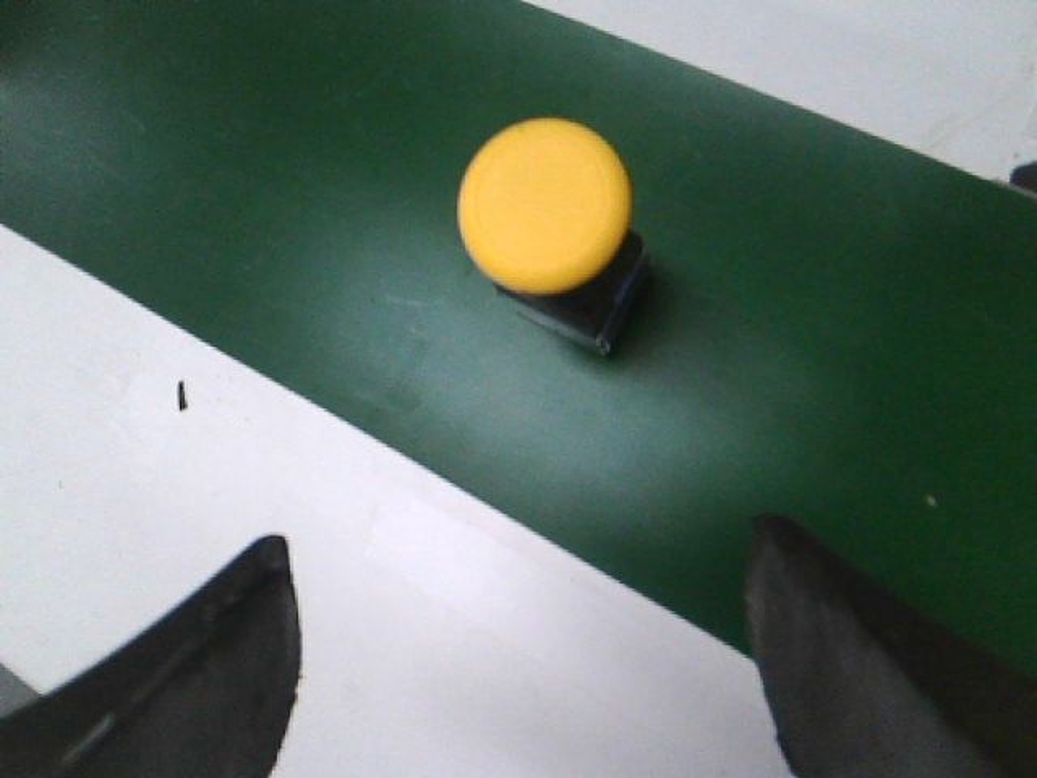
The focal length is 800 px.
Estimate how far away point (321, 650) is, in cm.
31.2
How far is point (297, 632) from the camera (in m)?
0.11
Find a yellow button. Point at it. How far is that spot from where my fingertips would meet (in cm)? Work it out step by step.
Where the fingertips would meet: at (533, 589), depth ≈ 11.7 cm
Yellow button: at (545, 190), depth ≈ 15.5 cm
Ahead = object depth − fingertip depth = 15.5 − 11.7 = 3.8 cm
Right of the fingertips ≈ 0.3 cm
Down from the fingertips ≈ -6.7 cm
Distance = √(ahead² + right² + down²) = √(3.8² + 0.3² + (-6.7)²) = 7.7 cm
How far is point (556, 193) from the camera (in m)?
0.15
